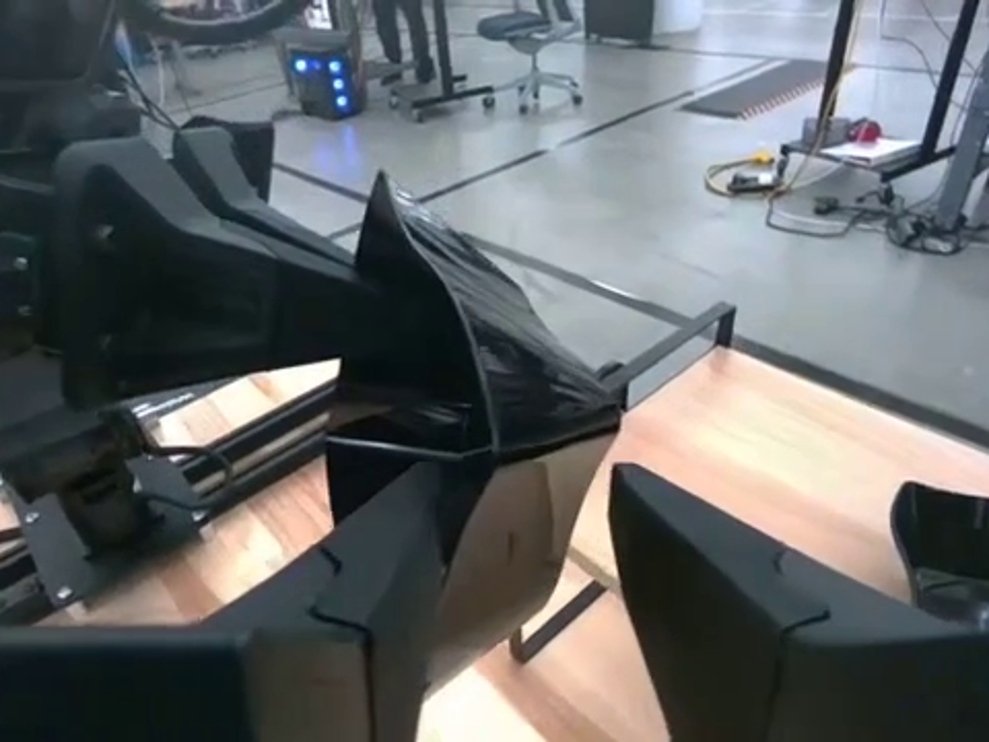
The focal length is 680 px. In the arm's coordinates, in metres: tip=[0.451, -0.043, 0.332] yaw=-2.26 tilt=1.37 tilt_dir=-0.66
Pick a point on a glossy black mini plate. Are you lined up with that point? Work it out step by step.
Glossy black mini plate: at (474, 353)
Spot straight below the gripper: (536, 540)
Error right in the picture ≈ -0.007 m
Error up in the picture ≈ 0.019 m
Picture right, in the arm's axes = (cos(yaw), sin(yaw)) = (cos(-2.26), sin(-2.26)) = (-0.636, -0.772)
Picture up, in the arm's axes = (-sin(yaw), cos(yaw)) = (0.772, -0.636)
Move = error right × picture right + error up × picture up = -0.007 × (-0.636, -0.772) + 0.019 × (0.772, -0.636) = (0.019, -0.007) m
Goal = tip + move = (0.451, -0.043) + (0.019, -0.007) = (0.470, -0.050) m
Distance to move = √(0.019² + (-0.007)²) = 0.02025 m
Lined up (within 0.02 m)? 0.02025 ≥ 0.02, so no
